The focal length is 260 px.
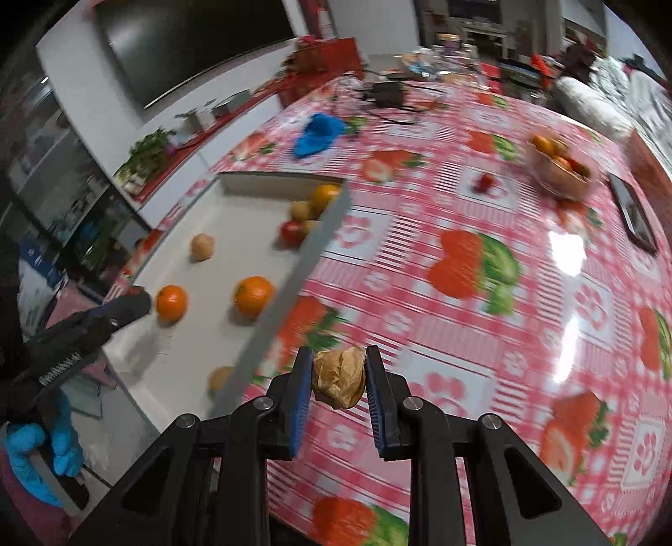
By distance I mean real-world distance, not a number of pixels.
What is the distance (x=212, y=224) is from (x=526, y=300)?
0.359 metres

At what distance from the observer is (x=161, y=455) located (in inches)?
1.80

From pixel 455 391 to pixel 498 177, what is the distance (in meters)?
0.256

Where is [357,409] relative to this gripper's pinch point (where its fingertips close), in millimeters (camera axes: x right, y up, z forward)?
(12, -47, 34)

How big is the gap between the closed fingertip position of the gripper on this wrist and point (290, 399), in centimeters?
5.6

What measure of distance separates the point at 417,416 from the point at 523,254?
0.208 metres

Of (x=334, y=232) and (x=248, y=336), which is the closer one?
(x=248, y=336)

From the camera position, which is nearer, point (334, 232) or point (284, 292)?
point (284, 292)

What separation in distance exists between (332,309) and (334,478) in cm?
12.9

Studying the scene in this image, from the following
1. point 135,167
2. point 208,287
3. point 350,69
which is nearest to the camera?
point 208,287

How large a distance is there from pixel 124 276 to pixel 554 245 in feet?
1.666

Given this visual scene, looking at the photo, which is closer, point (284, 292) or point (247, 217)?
point (284, 292)

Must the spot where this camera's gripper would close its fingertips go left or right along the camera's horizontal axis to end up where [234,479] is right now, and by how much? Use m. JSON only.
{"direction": "left", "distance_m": 0.024}

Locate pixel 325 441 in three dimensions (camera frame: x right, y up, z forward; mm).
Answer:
(-9, -105, 155)

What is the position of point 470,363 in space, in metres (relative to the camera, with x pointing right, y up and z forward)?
(0.093, -0.054, 0.162)

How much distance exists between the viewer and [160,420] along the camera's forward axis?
0.168m

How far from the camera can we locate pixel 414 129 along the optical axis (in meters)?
0.341

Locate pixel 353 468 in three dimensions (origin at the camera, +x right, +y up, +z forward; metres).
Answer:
(0.009, -0.119, 0.141)

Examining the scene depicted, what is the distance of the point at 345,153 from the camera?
1.090ft

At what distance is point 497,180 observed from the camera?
250 mm

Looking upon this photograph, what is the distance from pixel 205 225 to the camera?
1.020 feet

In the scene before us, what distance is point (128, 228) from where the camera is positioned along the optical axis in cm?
109.8

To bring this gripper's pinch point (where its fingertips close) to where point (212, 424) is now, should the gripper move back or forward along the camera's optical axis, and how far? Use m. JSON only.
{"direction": "back", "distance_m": 0.064}

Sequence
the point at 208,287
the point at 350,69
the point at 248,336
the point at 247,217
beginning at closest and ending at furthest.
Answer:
the point at 248,336 → the point at 208,287 → the point at 247,217 → the point at 350,69

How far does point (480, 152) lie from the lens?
11.18 inches

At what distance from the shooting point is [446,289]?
19.5cm

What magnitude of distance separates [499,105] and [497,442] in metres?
0.610
